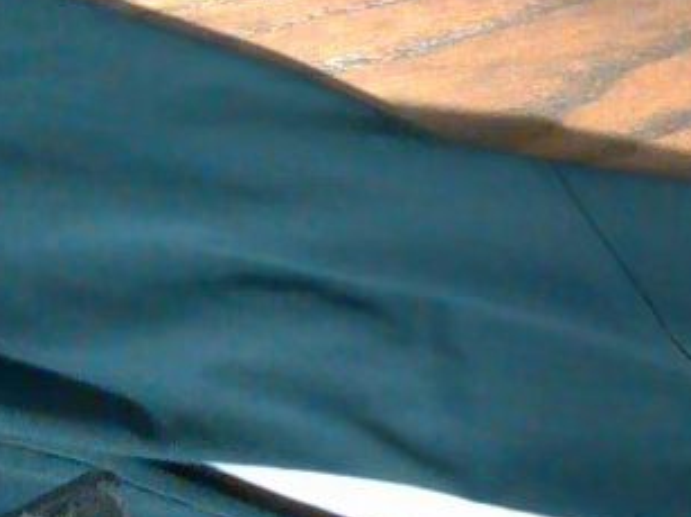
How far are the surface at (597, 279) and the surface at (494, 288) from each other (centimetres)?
about 3.5 cm
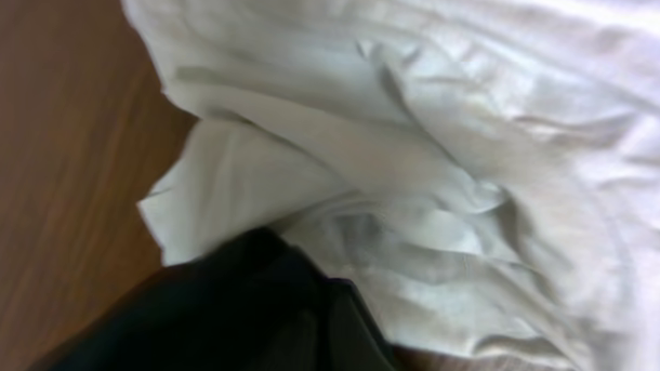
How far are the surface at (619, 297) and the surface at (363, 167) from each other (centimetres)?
about 7.5 cm
